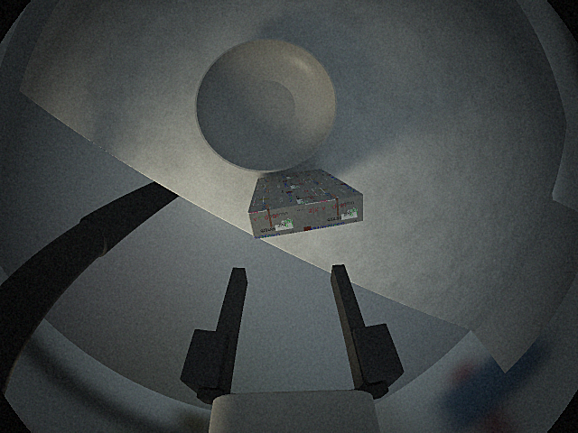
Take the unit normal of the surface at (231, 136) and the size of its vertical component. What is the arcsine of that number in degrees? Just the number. 62
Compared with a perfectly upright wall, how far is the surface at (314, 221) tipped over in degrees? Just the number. 90
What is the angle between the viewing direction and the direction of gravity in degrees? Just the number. 21
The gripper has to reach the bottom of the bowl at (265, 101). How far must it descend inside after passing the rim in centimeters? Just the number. 4
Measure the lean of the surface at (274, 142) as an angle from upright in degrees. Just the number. 68
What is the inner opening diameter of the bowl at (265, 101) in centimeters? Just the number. 17
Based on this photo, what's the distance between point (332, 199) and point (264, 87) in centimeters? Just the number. 20
